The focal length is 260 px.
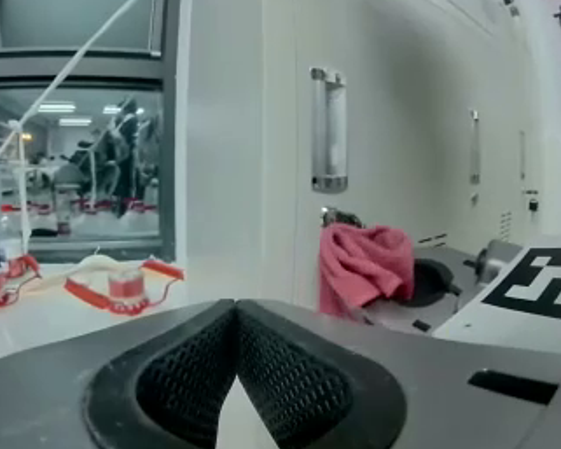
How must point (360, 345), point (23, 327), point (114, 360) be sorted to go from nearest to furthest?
point (114, 360) → point (360, 345) → point (23, 327)

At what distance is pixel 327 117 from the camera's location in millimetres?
218

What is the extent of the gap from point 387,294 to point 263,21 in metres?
0.23

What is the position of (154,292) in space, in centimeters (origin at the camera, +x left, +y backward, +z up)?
(22.3, -45.0, -13.2)

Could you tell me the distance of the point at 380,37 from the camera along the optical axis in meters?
0.23

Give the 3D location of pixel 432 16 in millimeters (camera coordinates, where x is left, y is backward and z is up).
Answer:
(-224, -278, 268)

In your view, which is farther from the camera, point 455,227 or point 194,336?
point 455,227

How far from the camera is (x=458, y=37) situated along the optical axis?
31.6cm

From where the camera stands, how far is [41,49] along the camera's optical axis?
0.50 metres

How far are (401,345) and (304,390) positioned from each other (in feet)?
0.11

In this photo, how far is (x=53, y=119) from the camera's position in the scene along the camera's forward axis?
67.6cm

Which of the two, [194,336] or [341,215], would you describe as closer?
[194,336]

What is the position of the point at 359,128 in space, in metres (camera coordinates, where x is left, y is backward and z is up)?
(-0.076, -0.237, 0.087)

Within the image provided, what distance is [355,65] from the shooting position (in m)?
0.22

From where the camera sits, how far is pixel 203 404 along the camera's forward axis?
9.0 cm

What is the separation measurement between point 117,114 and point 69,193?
14.25 inches

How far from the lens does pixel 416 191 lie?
29.3 cm

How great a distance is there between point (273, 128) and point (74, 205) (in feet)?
3.24

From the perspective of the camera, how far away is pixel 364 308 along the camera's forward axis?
18.2 cm

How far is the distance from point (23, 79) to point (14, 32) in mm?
358

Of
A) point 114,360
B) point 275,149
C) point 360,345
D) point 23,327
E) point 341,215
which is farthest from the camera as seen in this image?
point 23,327

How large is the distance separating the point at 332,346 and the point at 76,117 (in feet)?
3.46

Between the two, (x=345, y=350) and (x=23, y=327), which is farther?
(x=23, y=327)
